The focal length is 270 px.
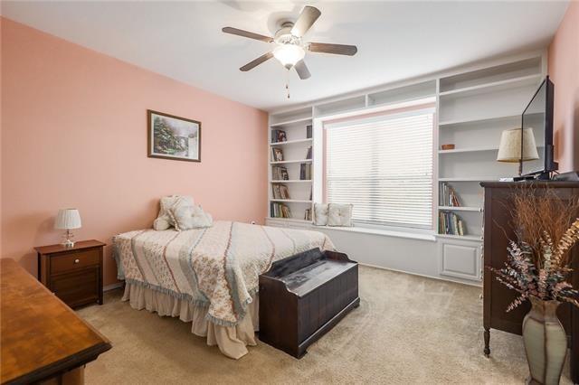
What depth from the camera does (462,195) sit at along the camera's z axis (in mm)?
3475

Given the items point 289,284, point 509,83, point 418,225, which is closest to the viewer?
point 289,284

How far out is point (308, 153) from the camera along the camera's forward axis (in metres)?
4.77

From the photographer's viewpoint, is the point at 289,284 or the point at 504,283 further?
the point at 289,284

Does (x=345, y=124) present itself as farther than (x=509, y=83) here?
Yes

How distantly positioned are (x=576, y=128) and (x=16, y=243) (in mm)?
4709

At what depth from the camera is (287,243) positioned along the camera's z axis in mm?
2521

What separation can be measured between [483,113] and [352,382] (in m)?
3.39

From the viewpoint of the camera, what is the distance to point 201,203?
4031mm

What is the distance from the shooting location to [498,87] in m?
3.16

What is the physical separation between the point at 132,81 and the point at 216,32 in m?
1.39

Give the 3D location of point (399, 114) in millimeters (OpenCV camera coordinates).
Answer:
(1642, -1169, 4062)

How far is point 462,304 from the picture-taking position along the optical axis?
2.69 m

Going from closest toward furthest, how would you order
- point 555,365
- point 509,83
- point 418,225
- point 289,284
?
1. point 555,365
2. point 289,284
3. point 509,83
4. point 418,225

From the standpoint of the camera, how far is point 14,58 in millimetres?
2422

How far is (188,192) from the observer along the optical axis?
12.7ft

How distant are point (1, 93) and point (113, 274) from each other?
1998mm

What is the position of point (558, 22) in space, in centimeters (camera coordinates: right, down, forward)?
(233, -148, 235)

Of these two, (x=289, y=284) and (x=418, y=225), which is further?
(x=418, y=225)

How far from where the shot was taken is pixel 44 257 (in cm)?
233

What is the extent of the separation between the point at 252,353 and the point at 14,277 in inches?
56.9

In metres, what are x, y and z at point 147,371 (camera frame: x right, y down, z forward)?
(-0.89, 1.13, 1.72)

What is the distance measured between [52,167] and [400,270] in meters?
4.15
